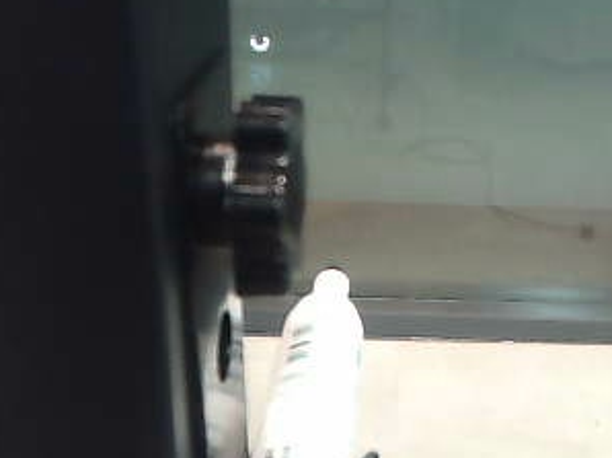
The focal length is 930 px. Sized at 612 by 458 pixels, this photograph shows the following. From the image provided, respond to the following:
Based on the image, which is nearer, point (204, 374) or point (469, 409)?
point (204, 374)

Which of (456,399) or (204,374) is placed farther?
(456,399)

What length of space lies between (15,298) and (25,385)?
0.40 inches

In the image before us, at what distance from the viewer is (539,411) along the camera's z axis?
1550 mm

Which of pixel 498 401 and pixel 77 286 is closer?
pixel 77 286

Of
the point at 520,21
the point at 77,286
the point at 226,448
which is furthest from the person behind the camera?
the point at 520,21

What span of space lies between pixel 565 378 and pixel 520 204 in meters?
0.32

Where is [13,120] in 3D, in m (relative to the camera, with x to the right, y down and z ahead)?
(-0.027, -0.010, 0.089)

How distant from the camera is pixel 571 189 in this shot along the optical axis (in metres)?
1.63

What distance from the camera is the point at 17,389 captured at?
10.1 cm

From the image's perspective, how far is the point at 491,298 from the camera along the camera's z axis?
1.74 meters

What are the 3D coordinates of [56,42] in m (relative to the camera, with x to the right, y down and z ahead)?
(-0.022, -0.016, 0.085)

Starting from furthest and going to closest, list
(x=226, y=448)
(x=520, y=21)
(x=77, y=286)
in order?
(x=520, y=21) > (x=226, y=448) > (x=77, y=286)

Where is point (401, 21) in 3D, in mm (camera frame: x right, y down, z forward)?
(156, -340, 1524)

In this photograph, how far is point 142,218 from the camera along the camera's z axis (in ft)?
0.30

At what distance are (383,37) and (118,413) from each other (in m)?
1.48

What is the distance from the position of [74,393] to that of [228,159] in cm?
2.9

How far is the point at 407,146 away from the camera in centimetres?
161.8

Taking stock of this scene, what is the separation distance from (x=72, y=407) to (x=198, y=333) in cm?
1.5

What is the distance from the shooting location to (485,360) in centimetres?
169.2

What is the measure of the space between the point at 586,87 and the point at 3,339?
155.2 cm

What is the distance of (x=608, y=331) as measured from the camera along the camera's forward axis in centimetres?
170.6

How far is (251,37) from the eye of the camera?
1557 mm
